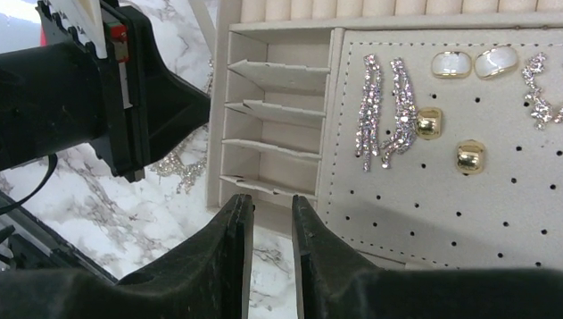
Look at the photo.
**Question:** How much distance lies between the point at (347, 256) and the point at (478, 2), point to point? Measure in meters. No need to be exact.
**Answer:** 0.12 m

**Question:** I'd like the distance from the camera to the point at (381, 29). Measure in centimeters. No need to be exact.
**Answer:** 17 cm

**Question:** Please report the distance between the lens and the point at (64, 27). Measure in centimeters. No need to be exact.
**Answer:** 21 cm

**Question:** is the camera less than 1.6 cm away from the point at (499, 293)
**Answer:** no

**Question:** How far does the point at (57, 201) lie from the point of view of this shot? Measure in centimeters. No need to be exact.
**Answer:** 46 cm

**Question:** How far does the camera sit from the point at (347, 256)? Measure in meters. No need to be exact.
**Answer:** 0.09 m

